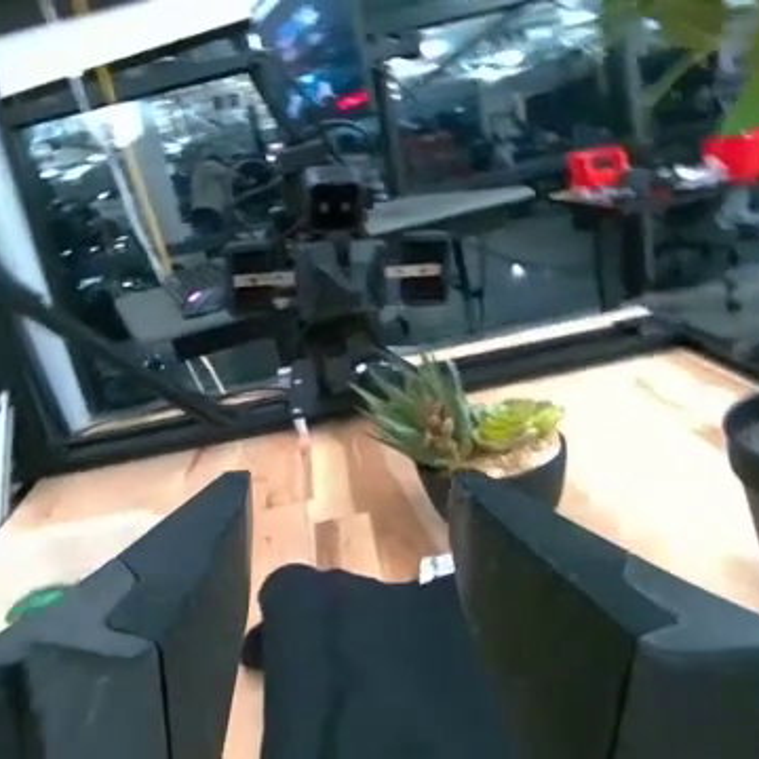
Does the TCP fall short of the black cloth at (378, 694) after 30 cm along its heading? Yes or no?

No

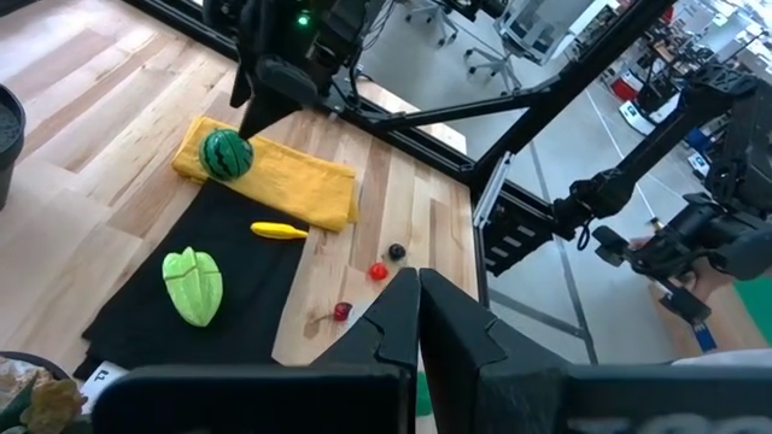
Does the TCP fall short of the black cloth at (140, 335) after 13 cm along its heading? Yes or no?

Yes

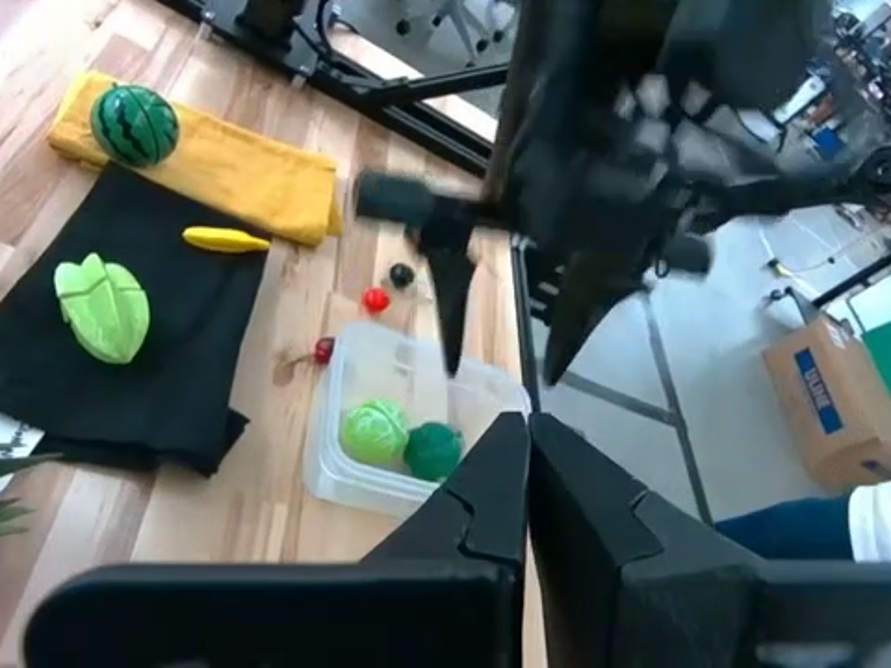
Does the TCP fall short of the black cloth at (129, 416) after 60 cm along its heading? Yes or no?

No

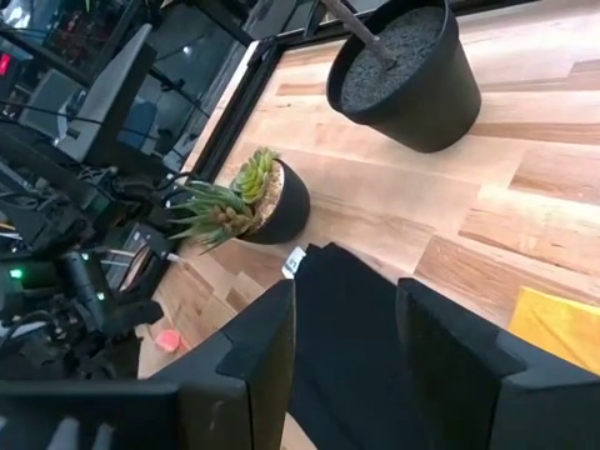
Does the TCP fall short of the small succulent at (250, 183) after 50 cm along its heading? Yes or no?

No

